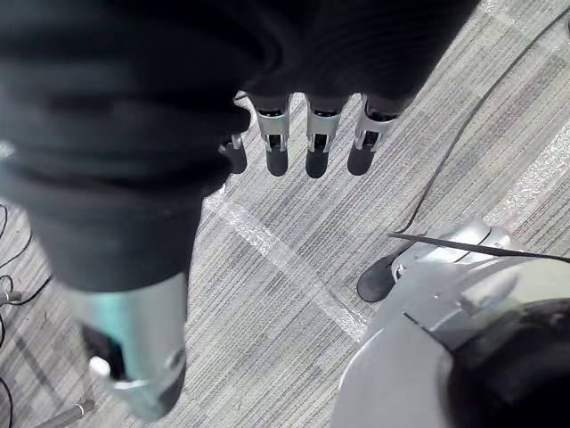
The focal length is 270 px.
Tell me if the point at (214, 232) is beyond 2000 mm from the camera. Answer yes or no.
No

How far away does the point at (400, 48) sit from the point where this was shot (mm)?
68 mm

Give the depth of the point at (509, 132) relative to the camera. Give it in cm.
52.0 cm

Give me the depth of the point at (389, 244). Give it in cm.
56.5 cm

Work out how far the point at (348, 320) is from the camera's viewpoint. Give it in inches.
22.7 in

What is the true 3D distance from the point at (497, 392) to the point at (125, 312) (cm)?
9.8 cm

